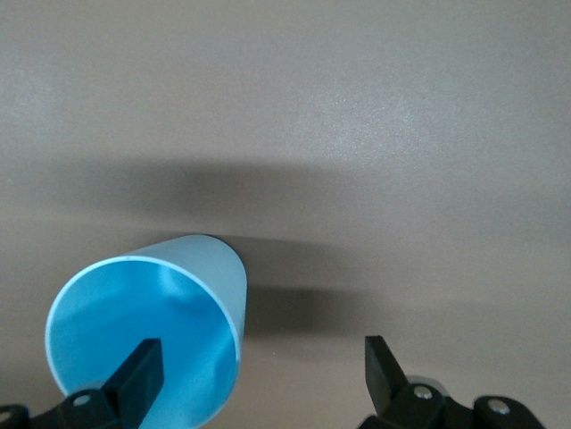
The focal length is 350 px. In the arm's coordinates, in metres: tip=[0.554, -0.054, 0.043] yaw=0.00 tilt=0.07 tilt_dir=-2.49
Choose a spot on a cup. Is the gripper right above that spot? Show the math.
Cup: at (175, 290)
Where the gripper would land: (274, 299)
Error right in the picture ≈ -0.062 m
Error up in the picture ≈ 0.006 m
Picture right, in the arm's axes = (cos(yaw), sin(yaw)) = (cos(0.00), sin(0.00)) = (1.000, 0.000)
Picture up, in the arm's axes = (-sin(yaw), cos(yaw)) = (0.000, 1.000)
Move = error right * picture right + error up * picture up = -0.062 * (1.000, 0.000) + 0.006 * (0.000, 1.000) = (-0.062, 0.006) m
Target = tip + move = (0.554, -0.054) + (-0.062, 0.006) = (0.492, -0.048) m
Distance to move = sqrt((-0.062)^2 + 0.006^2) = 0.062 m
Lined up (within 0.02 m)? 0.062 >= 0.02, so no
